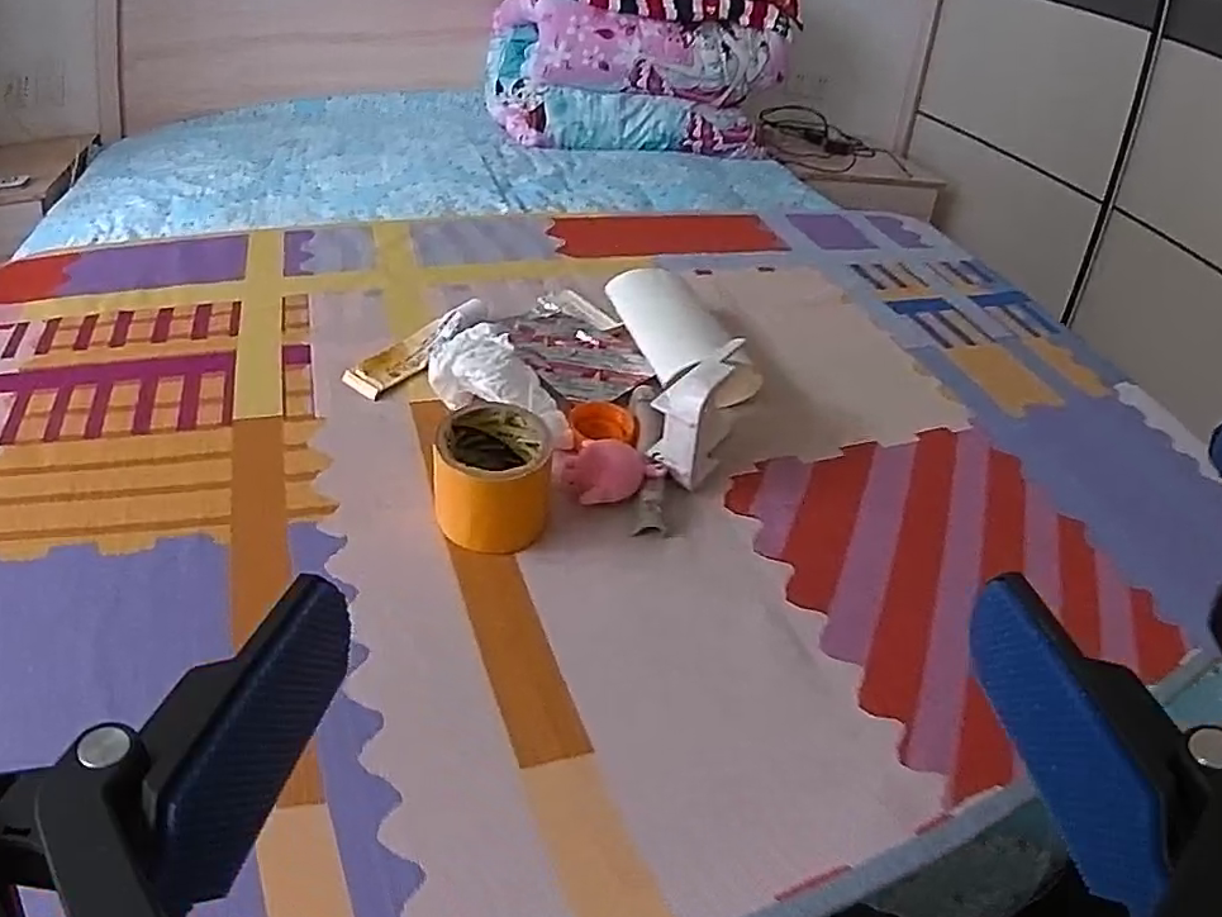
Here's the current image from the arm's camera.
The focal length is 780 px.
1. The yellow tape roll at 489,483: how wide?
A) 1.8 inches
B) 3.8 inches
A) 1.8 inches
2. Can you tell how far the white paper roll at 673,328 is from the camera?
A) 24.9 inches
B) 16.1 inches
B) 16.1 inches
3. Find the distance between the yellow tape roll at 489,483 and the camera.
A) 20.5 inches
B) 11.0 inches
B) 11.0 inches
